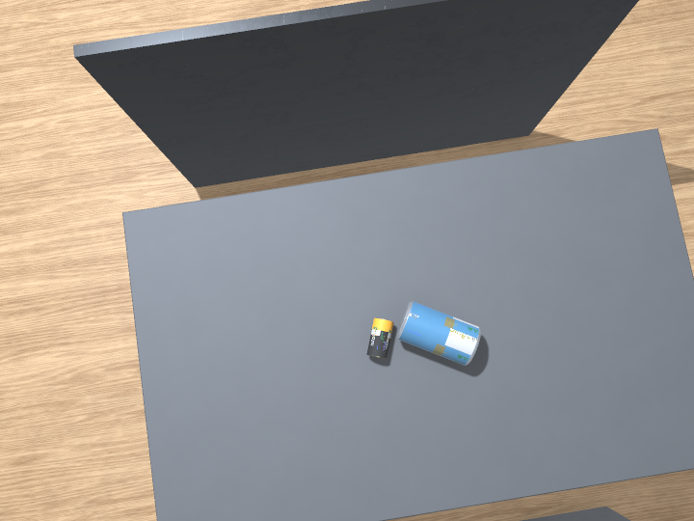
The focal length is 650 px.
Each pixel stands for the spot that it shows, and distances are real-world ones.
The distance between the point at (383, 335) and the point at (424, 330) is 7.1 cm.
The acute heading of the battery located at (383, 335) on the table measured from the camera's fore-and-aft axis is 13°.
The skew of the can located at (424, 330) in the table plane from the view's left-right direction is 21°.
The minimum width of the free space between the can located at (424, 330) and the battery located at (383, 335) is 0.8 cm.
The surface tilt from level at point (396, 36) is 90°.
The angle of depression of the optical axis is 82°.
